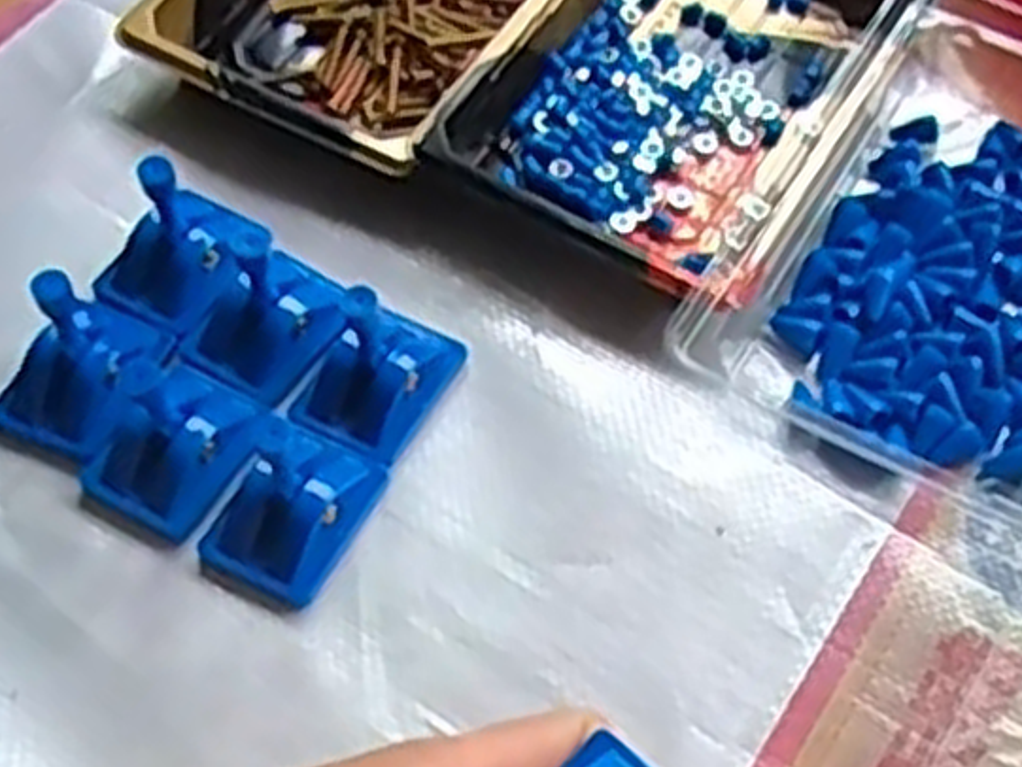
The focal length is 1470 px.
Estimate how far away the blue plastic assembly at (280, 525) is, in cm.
38.6
